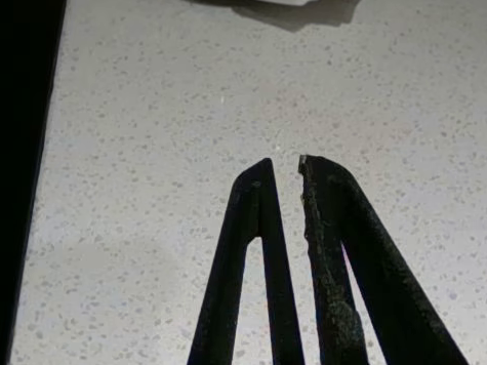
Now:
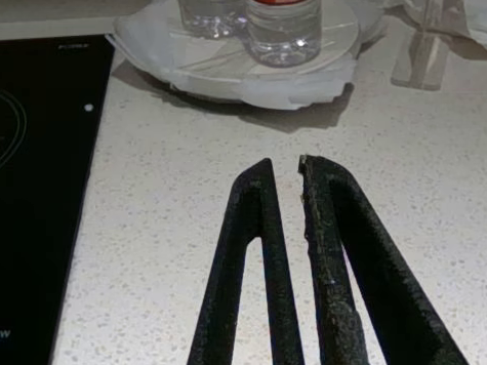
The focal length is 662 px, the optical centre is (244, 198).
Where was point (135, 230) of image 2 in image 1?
[109, 163]
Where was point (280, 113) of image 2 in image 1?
[283, 7]
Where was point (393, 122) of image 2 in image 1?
[419, 18]
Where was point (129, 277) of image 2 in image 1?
[103, 227]
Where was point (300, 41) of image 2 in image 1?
out of view
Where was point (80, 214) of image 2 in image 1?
[42, 143]
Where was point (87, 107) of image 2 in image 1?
out of view
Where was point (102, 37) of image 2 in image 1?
out of view
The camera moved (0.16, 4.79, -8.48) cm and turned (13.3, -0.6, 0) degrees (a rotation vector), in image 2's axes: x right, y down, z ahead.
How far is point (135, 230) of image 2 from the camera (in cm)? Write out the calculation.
Match in image 1: (109, 163)
Lens distortion: small
Corrected for the turn = (109, 163) rotated by (-13.3, 0.6, 0) degrees = (114, 318)
Disparity in y = 318 - 230 = 88 px
Pixels from centre = 318 - 198 = 120 px
Depth = (focal length × move down - pixels from centre × move ahead) / disparity = (662 × 4.79 - 120 × (-8.48)) / 88 = (3170.98 - (-1017.6)) / 88 = 4188.58 / 88 = 47.6 cm
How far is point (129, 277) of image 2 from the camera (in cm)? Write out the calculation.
Match in image 1: (103, 227)
Lens distortion: small
Corrected for the turn = (103, 227) rotated by (-13.3, 0.6, 0) degrees = (105, 385)
Disparity in y = 385 - 277 = 108 px
Pixels from centre = 385 - 198 = 187 px
Depth = (focal length × move down - pixels from centre × move ahead) / disparity = (662 × 4.79 - 187 × (-8.48)) / 108 = (3170.98 - (-1585.76)) / 108 = 4756.74 / 108 = 44.0 cm
